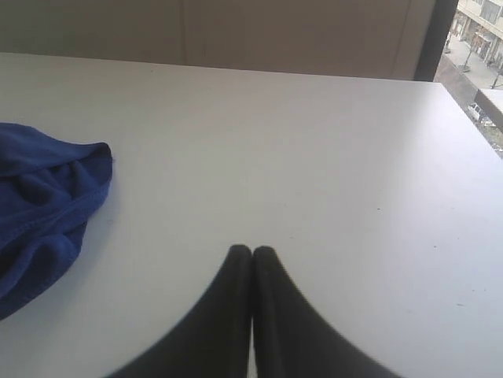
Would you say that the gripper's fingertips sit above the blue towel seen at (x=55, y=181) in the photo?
no
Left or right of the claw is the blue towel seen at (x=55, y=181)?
left
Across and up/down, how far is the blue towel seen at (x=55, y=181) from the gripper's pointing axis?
19.3 cm to the left, then 7.4 cm down
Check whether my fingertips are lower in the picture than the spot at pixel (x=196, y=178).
yes
